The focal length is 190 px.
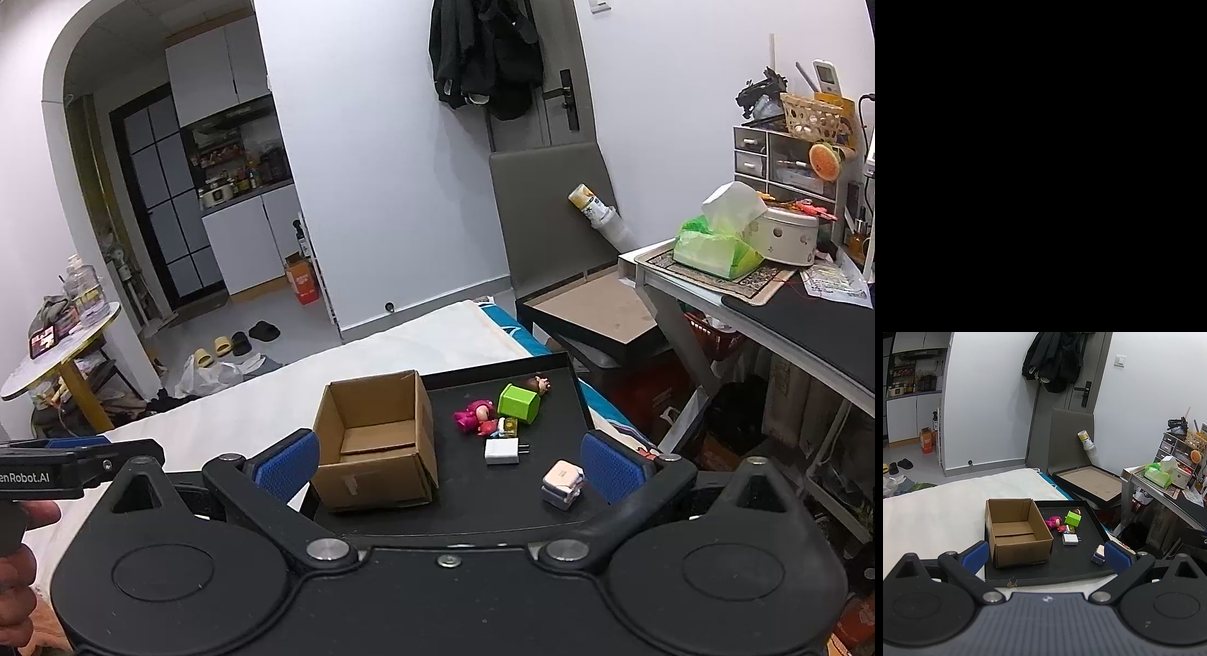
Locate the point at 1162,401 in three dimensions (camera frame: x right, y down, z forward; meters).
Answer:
(0.670, -0.536, 0.821)

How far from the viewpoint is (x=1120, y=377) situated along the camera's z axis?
99.4 centimetres

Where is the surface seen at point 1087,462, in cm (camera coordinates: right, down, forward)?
(29.9, -22.3, 129.4)

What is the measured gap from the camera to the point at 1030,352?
133.5cm

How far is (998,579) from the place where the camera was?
41.9 cm

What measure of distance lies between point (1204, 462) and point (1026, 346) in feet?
5.657

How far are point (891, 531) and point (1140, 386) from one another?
4.755 feet

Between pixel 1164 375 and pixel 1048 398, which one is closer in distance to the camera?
pixel 1164 375

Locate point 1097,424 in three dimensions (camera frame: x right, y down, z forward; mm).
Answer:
(379, -502, 1255)

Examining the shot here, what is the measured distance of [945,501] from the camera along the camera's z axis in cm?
68.4

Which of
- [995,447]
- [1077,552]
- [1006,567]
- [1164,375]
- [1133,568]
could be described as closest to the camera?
[1133,568]

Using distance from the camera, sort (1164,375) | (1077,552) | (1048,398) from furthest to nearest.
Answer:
(1048,398)
(1164,375)
(1077,552)

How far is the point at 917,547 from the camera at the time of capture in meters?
0.472

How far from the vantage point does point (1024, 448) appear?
6.754ft

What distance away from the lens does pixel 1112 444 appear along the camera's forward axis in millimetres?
1189

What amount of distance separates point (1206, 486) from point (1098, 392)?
0.965m

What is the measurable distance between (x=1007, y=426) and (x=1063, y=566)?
1.615 meters

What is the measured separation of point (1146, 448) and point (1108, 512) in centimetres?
45.9

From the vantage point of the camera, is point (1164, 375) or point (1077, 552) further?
point (1164, 375)

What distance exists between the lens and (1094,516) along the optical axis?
0.720 m

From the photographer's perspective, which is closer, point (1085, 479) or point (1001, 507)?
point (1001, 507)

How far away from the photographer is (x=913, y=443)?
2.134 metres

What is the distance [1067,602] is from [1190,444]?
0.907m
